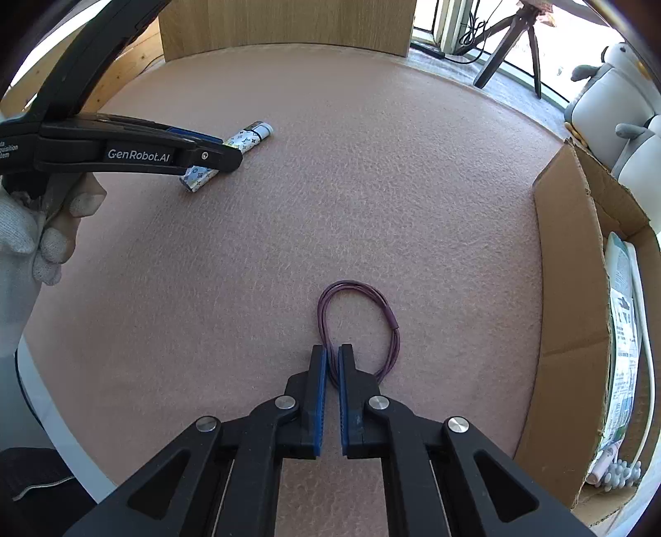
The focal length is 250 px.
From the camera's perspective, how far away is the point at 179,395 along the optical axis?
0.121 m

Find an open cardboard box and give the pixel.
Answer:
(570,289)

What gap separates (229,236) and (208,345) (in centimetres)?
6.9

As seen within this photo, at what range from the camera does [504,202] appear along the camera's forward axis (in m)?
0.158

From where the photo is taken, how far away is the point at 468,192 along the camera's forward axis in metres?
0.160

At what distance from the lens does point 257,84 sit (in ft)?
0.717

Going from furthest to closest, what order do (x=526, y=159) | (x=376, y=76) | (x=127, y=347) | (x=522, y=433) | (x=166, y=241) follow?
(x=376, y=76)
(x=526, y=159)
(x=166, y=241)
(x=127, y=347)
(x=522, y=433)

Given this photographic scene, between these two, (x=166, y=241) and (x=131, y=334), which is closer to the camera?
(x=131, y=334)

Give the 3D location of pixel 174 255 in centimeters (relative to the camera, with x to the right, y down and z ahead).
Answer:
(-10.7, -2.1, 14.9)

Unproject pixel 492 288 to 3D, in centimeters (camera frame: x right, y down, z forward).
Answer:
(10.1, 0.1, 13.7)

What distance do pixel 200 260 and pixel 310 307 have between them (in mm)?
78

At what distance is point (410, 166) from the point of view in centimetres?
16.7

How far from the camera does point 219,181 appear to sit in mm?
168

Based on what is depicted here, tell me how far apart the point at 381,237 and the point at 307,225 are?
45 millimetres

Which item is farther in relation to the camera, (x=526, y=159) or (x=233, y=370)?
(x=526, y=159)

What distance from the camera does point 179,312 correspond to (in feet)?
0.449

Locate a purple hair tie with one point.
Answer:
(358, 331)

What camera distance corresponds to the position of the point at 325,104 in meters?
0.196

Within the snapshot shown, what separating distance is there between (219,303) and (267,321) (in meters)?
0.032
